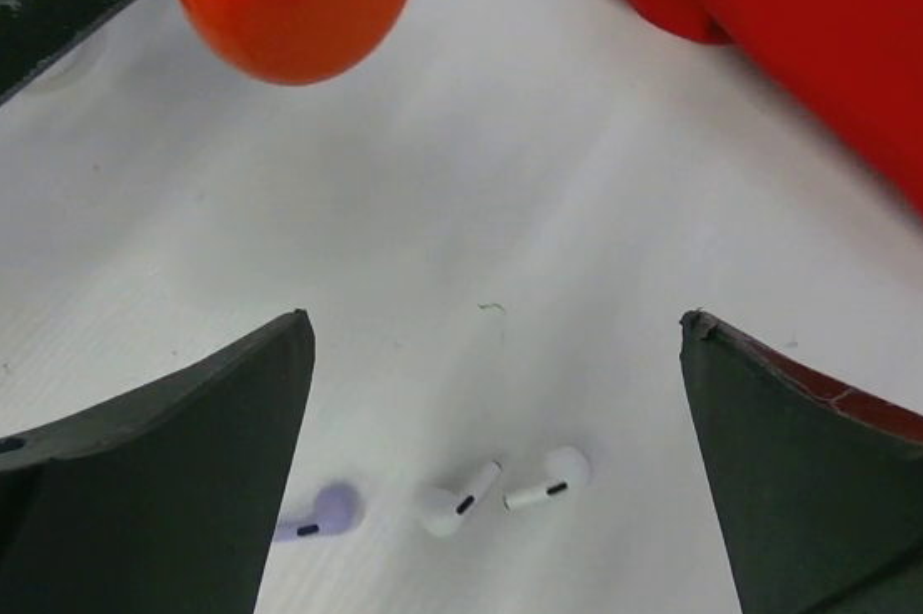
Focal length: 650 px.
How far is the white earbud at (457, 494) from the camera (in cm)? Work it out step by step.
True span ≈ 3.2 cm
Opposite edges: (424, 528), (489, 463)
Span in the image = √((489 - 424)² + (528 - 463)²) = 92 px
Depth = focal length × true span / span in the image = 650 × 3.2 / 92 = 22.6 cm
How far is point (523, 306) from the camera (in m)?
0.26
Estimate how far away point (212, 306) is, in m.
0.24
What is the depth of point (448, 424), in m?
0.24
